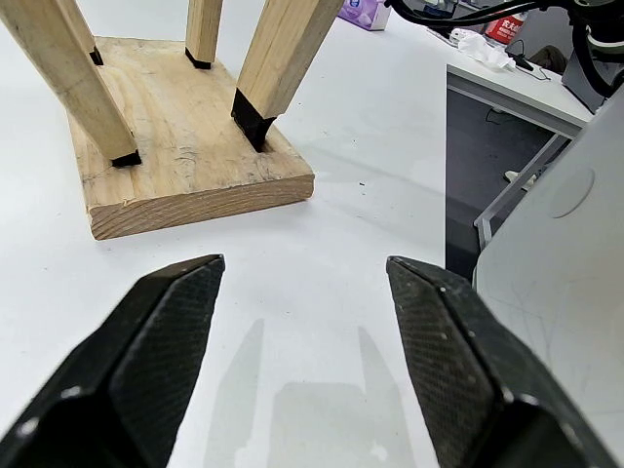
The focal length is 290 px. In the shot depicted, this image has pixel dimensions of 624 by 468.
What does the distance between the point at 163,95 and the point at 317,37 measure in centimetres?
13.6

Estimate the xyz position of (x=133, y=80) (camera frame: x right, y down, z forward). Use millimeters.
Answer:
(-141, -134, 234)

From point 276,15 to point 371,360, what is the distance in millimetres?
194

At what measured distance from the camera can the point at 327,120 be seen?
331 mm

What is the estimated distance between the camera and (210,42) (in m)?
0.263

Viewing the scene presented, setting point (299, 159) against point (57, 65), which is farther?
point (299, 159)

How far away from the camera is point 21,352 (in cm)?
11.8

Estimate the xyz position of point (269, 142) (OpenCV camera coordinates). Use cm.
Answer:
(-3.2, -8.1, 22.4)

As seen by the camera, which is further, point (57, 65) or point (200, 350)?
point (57, 65)

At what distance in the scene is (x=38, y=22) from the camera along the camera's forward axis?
4.32 inches

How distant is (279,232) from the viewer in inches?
7.91

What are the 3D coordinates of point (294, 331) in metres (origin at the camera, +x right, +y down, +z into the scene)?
(-0.009, 0.044, 0.157)

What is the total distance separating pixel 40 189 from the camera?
17.1 cm

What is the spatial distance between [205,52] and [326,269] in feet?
0.758

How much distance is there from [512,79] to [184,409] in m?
1.011

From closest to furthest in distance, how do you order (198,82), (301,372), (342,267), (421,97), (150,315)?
1. (150,315)
2. (301,372)
3. (342,267)
4. (198,82)
5. (421,97)

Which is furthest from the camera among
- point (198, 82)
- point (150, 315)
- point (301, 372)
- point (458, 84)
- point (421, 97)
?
point (458, 84)

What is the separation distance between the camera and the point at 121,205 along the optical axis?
0.153 m

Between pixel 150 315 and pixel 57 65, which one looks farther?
pixel 57 65

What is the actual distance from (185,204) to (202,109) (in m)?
0.099

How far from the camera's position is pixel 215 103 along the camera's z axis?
0.240 metres

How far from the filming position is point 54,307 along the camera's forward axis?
0.133m

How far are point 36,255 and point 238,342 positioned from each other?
0.109 m
